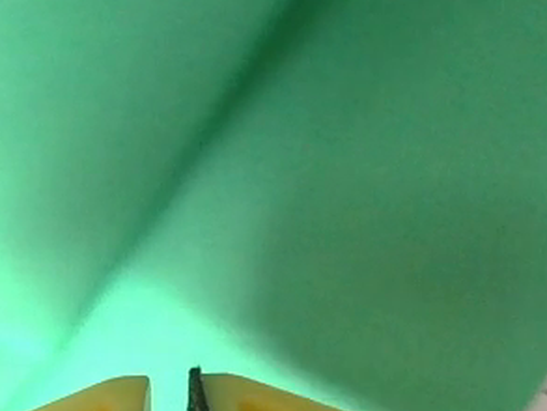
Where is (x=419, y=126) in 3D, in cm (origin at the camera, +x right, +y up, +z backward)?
(1.6, 0.9, -8.3)

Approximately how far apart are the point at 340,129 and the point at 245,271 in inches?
0.96

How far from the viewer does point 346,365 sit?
0.099 m

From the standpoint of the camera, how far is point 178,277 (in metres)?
0.104

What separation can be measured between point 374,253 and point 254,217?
0.051ft

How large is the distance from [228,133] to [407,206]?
23 millimetres

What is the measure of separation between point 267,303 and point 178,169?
2.1cm

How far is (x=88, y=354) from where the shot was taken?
116 millimetres

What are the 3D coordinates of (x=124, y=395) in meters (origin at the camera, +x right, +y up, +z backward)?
(-0.017, -0.021, -0.083)

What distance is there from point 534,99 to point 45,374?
0.086 m

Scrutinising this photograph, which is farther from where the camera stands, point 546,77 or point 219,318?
point 219,318

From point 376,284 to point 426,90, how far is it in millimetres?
25

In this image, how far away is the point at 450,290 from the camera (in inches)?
3.54

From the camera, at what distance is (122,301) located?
0.109m

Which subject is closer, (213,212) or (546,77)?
(546,77)

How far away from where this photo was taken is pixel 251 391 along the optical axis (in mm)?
86

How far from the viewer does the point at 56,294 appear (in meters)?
0.105

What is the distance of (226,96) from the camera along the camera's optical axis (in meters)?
0.090

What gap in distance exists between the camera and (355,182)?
0.089 m

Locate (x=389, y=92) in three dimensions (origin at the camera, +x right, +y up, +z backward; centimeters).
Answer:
(1.3, 1.3, -8.3)

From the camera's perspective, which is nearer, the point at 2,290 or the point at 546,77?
the point at 546,77
